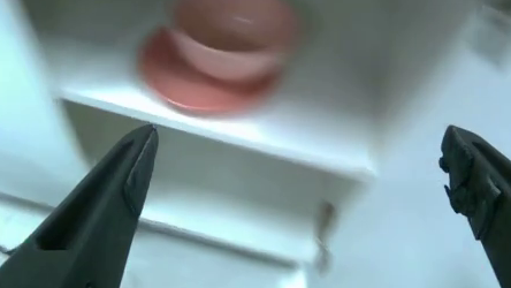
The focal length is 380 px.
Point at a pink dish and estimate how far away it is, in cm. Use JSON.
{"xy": [236, 21], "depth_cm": 46.8}
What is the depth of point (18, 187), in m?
0.589
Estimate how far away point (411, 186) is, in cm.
33.0
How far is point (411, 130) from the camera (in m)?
0.350
